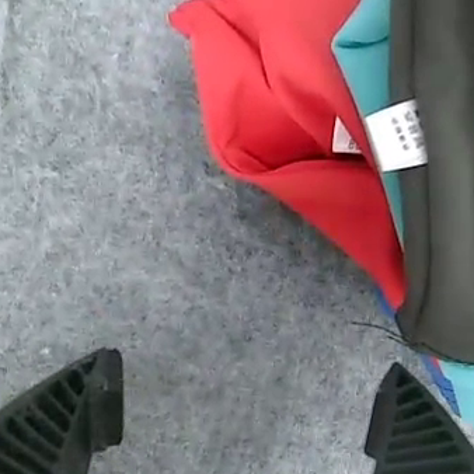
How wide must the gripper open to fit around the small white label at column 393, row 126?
The width across the small white label at column 393, row 126 works out to 1.2cm.
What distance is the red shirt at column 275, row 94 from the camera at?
Measured from the camera, the red shirt at column 275, row 94 is 18.8cm away.
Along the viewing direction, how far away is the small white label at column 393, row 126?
The small white label at column 393, row 126 lies at roughly 15.0cm from the camera.
